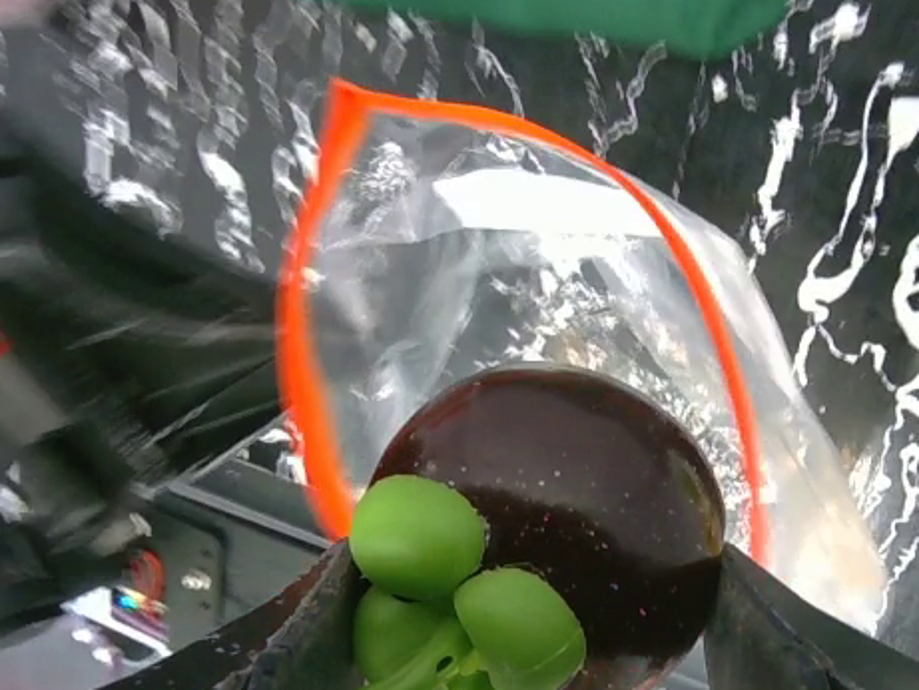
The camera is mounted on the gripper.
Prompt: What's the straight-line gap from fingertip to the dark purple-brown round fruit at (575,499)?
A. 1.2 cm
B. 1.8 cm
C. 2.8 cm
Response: C. 2.8 cm

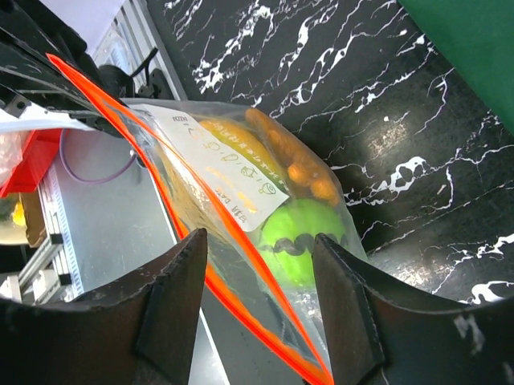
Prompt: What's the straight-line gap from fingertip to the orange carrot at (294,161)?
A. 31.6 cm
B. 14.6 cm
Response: B. 14.6 cm

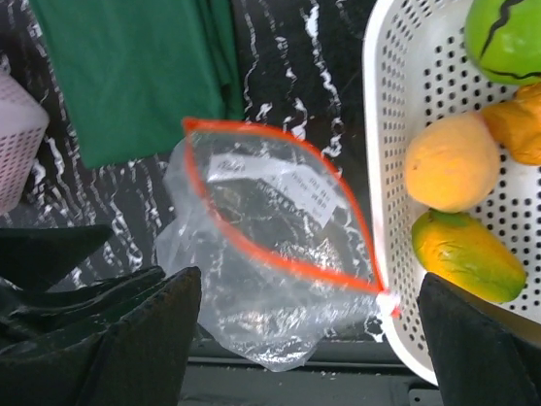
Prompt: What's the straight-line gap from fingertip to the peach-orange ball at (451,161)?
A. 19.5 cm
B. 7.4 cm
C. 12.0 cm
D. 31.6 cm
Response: A. 19.5 cm

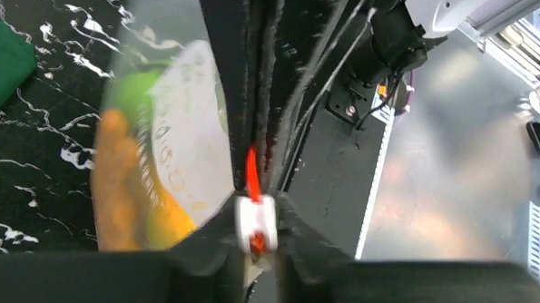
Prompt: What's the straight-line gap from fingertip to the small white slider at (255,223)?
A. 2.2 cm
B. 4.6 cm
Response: B. 4.6 cm

